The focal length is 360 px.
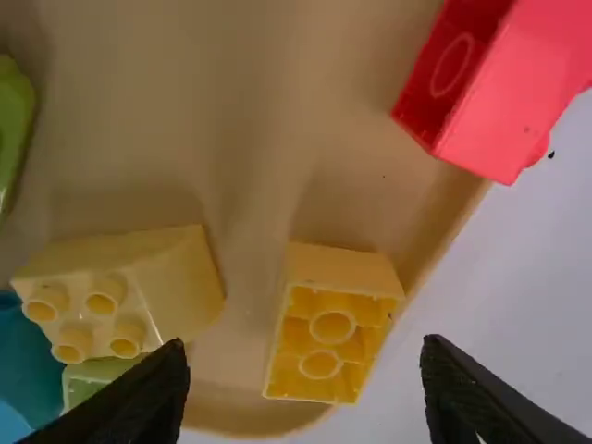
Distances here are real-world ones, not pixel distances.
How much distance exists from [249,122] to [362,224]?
45 mm

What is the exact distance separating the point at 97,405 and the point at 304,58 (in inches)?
3.33

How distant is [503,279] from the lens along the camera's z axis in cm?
12.8

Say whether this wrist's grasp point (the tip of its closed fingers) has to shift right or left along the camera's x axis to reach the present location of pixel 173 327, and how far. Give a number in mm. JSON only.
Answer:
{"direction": "left", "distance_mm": 39}

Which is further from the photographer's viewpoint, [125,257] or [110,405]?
[125,257]

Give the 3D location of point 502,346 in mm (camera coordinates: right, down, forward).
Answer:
(81, 49, 145)

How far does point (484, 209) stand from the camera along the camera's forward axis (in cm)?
11.3

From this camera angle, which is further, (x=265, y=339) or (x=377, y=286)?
(x=265, y=339)

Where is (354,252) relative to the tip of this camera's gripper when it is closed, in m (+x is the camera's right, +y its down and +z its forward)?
(0.015, -0.026, 0.016)

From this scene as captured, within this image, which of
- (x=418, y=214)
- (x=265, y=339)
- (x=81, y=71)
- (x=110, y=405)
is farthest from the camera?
(x=265, y=339)

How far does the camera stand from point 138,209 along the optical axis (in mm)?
108

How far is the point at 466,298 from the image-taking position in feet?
0.43

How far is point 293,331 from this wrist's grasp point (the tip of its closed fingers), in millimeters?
11

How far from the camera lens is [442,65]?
0.08 meters

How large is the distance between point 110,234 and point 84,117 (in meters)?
0.04

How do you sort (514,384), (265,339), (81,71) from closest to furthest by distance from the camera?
(81,71)
(265,339)
(514,384)

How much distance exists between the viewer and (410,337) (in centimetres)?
14.1

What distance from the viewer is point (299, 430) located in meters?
0.15

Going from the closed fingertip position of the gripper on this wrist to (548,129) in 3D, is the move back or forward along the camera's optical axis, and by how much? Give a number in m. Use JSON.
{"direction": "back", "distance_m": 0.028}

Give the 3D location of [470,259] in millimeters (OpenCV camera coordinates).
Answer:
(57, 12, 123)

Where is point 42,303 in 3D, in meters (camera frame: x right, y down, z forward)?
(-0.071, 0.021, 0.097)

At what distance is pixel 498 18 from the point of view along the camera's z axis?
0.200 feet

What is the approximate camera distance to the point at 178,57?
0.09 m

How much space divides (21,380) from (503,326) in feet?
0.54

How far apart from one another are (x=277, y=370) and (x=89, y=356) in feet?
0.18

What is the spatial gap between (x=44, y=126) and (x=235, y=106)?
5.1 cm

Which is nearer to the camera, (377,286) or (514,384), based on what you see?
(377,286)
